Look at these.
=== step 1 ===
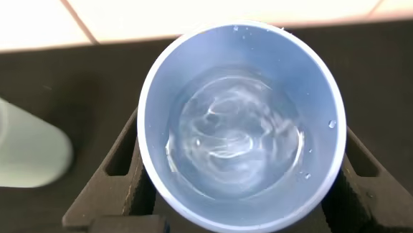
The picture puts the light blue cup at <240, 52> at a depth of 3.8 inches.
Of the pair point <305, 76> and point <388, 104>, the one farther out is point <388, 104>.
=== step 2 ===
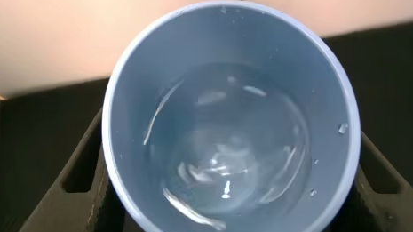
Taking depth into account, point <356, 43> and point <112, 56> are 14.7 inches apart.
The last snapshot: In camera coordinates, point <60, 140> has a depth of 16.3 inches.
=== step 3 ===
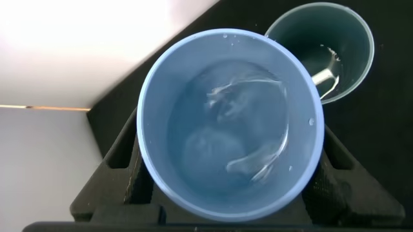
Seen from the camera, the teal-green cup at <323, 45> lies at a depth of 8.6 inches.
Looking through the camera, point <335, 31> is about 6.8 inches away.
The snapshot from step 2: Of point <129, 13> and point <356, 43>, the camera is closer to point <129, 13>.
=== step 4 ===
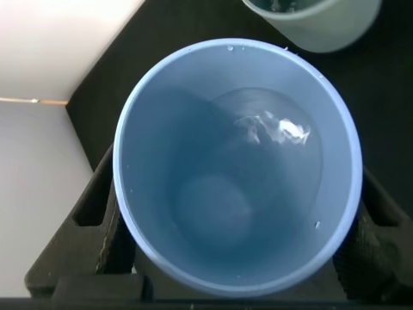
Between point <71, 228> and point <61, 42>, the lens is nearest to point <71, 228>.
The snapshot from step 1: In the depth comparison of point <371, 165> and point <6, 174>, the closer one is point <371, 165>.
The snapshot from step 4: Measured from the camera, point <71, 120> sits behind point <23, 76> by 3.1 inches.
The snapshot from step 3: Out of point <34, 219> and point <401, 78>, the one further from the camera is point <34, 219>.
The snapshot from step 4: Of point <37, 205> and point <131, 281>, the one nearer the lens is point <131, 281>.
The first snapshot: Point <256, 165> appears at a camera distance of 4.2 inches.
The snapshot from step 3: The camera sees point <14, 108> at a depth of 12.0 inches.
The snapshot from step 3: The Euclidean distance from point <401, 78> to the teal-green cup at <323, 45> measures 3.1 inches.
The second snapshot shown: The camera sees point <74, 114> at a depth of 17.0 inches.
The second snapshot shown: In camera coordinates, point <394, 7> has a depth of 17.1 inches.
